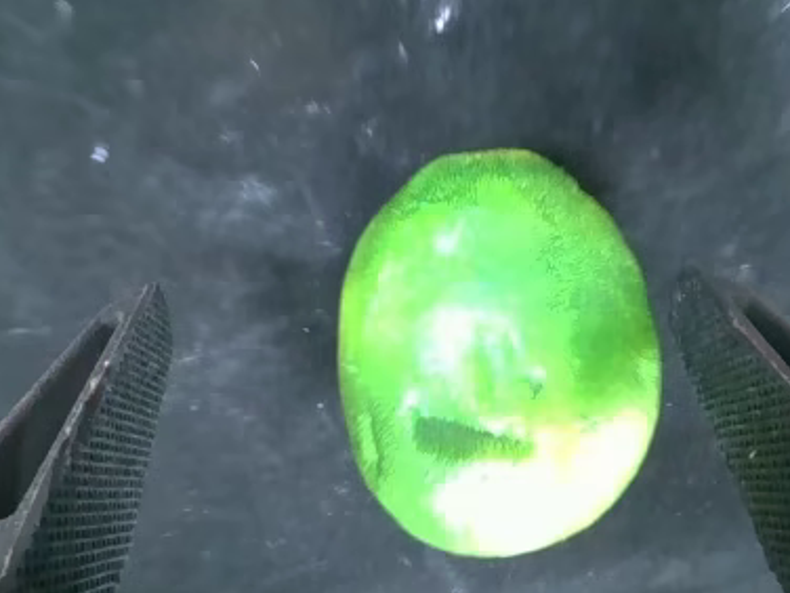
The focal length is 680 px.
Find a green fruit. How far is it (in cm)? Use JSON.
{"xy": [496, 354], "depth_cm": 11.3}
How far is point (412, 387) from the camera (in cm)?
11.8
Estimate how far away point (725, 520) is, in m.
0.211
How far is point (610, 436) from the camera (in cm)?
12.1
